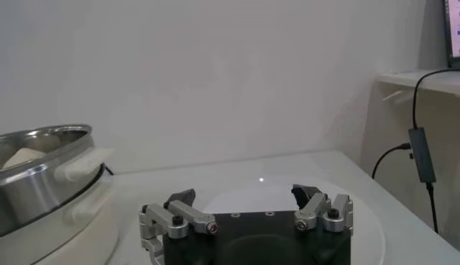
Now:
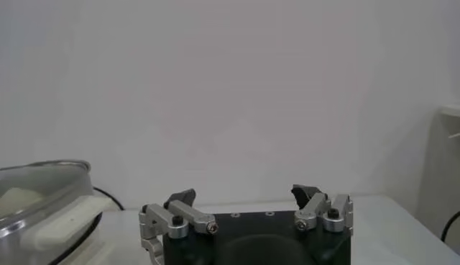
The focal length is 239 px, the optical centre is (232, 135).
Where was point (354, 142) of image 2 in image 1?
[312, 106]
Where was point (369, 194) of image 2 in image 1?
[324, 148]
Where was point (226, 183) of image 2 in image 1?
[206, 144]
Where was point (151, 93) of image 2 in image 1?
[135, 66]
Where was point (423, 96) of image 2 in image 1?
[365, 66]
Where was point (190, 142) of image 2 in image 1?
[172, 110]
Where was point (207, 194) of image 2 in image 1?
[189, 155]
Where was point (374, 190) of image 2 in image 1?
[327, 145]
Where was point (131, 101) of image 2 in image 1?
[116, 73]
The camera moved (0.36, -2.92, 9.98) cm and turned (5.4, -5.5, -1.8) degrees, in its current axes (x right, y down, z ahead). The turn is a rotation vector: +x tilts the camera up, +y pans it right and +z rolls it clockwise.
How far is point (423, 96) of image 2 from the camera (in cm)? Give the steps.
In image 1: (365, 66)
Lens distortion: small
Corrected for the turn = (365, 66) rotated by (-5.4, 5.5, 1.8) degrees = (395, 91)
Disparity in x = 395 - 423 = -28 px
Pixels from centre = 395 - 232 = 163 px
Depth = (focal length * move right - pixels from centre * move ahead) / disparity = (239 * 0.36 - 163 * 9.98) / (-28) = (86.04 - 1626.74) / (-28) = -1540.7 / (-28) = 55.0 cm
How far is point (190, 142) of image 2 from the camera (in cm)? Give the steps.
In image 1: (172, 110)
Lens distortion: small
Corrected for the turn = (172, 110) rotated by (-5.4, 5.5, 1.8) degrees = (197, 131)
Disparity in y = 131 - 142 = -11 px
Pixels from centre = 131 - 135 = -4 px
Depth = (focal length * move down - pixels from centre * move ahead) / disparity = (239 * (-2.92) - (-4) * 9.98) / (-11) = (-697.88 - (-39.92)) / (-11) = -657.96 / (-11) = 59.8 cm
